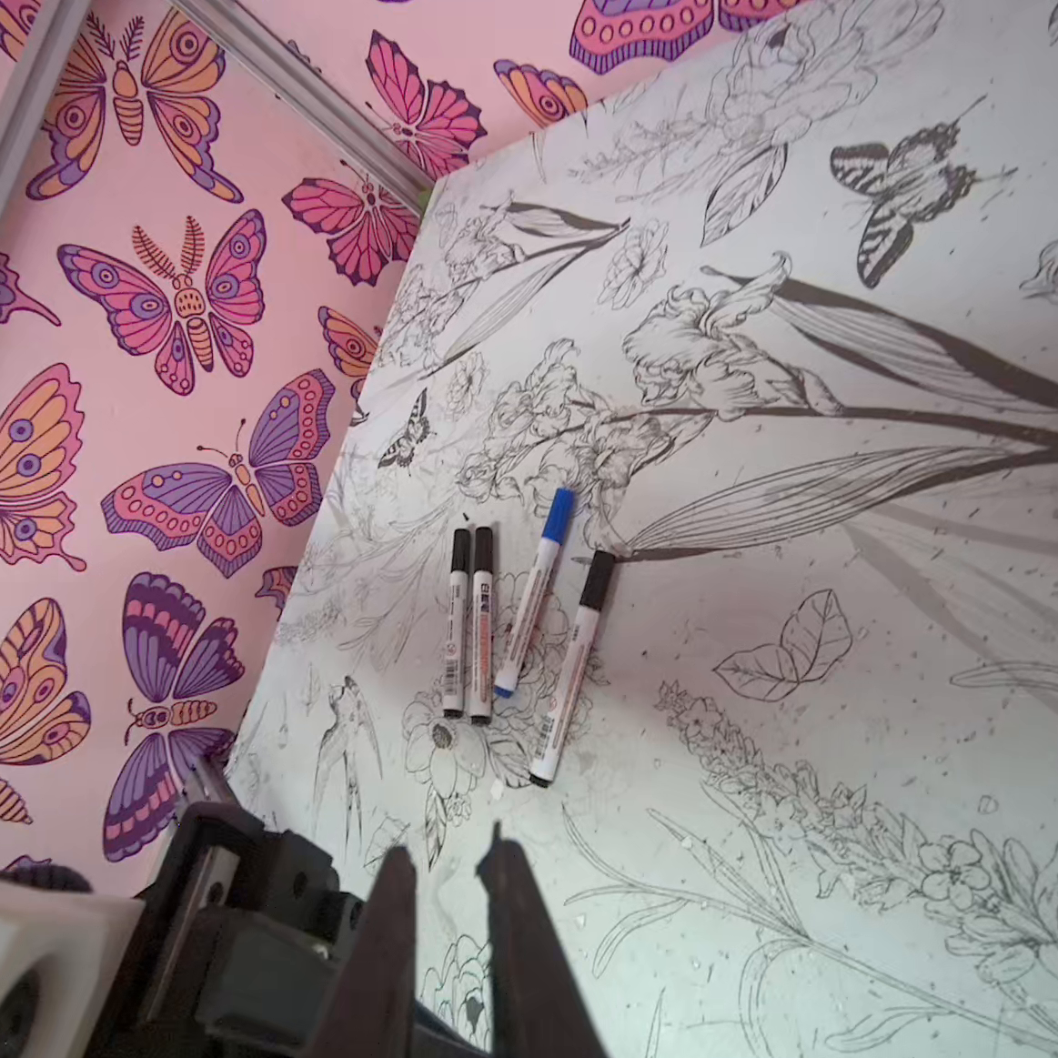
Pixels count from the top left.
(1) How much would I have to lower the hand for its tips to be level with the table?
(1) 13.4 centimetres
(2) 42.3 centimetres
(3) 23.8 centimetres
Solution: (3)
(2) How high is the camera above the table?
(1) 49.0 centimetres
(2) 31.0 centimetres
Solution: (2)
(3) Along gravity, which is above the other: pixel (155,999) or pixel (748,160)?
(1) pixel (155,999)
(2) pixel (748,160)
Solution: (1)
